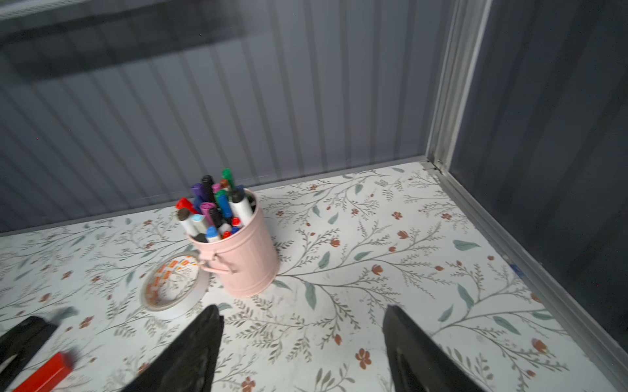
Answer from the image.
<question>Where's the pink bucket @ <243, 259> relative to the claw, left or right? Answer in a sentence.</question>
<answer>To reach the pink bucket @ <243, 259>, the hand has to go left.</answer>
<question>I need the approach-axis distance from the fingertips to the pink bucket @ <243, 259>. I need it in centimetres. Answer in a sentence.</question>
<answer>For the fingertips to be even with the pink bucket @ <243, 259>, the arm must advance 14.4 centimetres.</answer>
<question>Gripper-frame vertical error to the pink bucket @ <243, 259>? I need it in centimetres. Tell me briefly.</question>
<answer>You'd move 10.1 centimetres down.</answer>
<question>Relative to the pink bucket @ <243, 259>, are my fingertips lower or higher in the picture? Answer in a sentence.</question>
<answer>In the picture, the fingertips appear lower than the pink bucket @ <243, 259>.</answer>
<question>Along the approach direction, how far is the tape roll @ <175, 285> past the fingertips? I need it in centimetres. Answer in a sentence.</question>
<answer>Projected onto the approach axis, the distance from the fingertips to the tape roll @ <175, 285> comes to 18.8 centimetres.</answer>
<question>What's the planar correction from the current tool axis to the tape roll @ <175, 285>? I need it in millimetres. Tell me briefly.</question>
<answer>Go 208 millimetres left and 193 millimetres down.</answer>
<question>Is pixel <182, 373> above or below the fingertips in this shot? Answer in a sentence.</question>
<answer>Pixel <182, 373> appears below the fingertips in the shot.</answer>
